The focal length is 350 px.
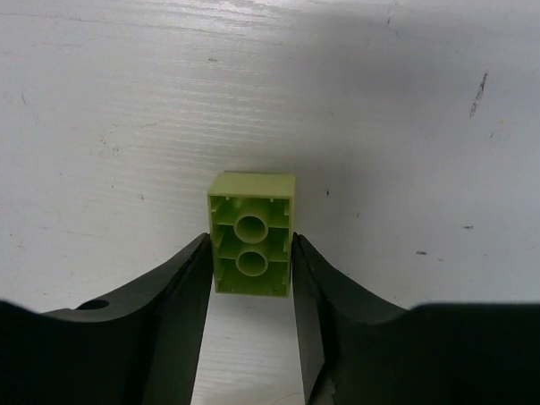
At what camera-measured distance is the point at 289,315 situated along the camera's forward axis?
7.09 inches

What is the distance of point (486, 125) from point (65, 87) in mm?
163

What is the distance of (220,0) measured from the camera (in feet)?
0.392

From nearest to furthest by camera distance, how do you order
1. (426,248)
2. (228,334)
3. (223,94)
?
1. (223,94)
2. (426,248)
3. (228,334)

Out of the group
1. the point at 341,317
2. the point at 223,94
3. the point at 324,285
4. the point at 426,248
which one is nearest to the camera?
the point at 341,317

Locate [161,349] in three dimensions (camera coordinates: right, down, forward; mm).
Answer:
(-23, 31, 74)

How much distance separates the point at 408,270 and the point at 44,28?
7.07 inches

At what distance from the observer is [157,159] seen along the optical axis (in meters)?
0.148

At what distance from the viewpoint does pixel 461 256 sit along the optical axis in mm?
155

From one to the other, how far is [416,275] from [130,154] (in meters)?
0.139

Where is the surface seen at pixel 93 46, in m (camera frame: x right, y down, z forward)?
(-0.066, -0.059, 0.130)

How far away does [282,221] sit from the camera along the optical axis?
0.131 meters

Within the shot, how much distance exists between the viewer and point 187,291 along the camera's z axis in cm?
9.7

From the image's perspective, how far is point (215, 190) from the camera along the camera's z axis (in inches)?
5.08

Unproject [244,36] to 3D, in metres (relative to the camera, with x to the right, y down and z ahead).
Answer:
(-0.009, -0.059, 0.124)

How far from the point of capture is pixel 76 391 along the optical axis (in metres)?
0.048

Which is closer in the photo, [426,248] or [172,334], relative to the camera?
[172,334]

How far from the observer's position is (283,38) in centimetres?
12.3

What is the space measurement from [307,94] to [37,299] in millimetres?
184

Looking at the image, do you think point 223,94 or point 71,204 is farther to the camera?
point 71,204

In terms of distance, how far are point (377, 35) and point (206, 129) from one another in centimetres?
7.2

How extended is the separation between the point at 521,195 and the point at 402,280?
60 millimetres

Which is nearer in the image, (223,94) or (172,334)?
(172,334)
